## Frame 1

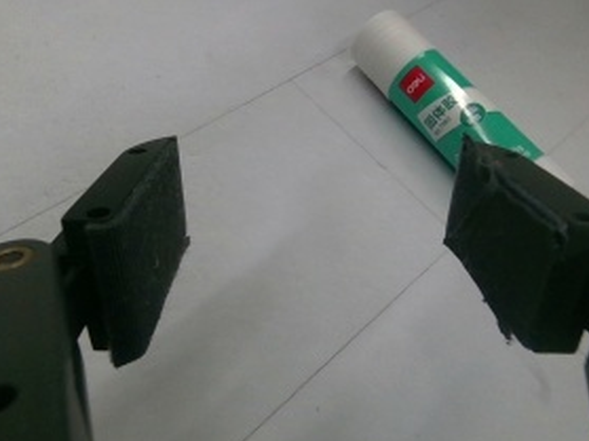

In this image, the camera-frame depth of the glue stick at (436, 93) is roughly 165 millimeters.
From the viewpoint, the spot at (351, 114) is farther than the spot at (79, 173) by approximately 33 millimeters.
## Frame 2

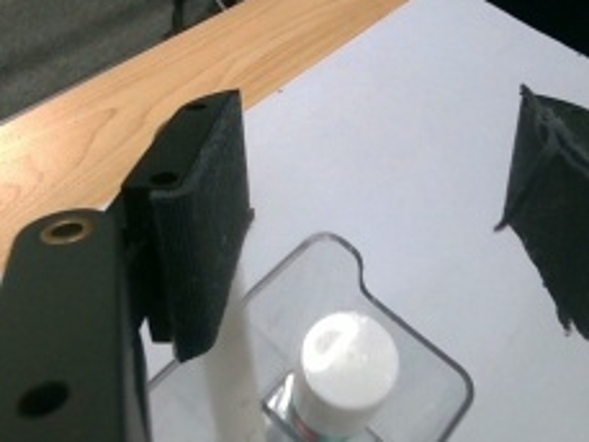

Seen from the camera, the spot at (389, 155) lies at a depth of 313 millimeters.
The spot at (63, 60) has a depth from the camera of 1238 millimeters.
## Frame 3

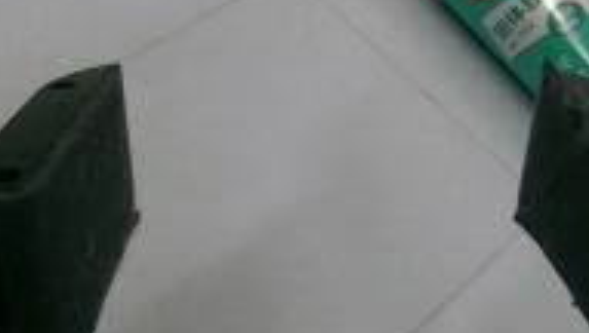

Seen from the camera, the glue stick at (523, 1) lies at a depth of 159 millimeters.
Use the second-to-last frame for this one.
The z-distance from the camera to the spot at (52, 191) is 303 millimeters.
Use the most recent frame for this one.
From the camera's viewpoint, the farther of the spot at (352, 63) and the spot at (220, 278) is the spot at (352, 63).
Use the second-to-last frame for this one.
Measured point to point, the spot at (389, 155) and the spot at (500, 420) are 150 millimeters apart.
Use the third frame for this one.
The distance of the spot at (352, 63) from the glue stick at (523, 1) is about 43 millimeters.
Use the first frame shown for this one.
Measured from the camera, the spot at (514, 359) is 143 millimeters away.
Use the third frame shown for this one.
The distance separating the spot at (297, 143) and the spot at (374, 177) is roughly 20 millimeters.
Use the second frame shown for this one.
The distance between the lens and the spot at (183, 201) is 80 millimeters.
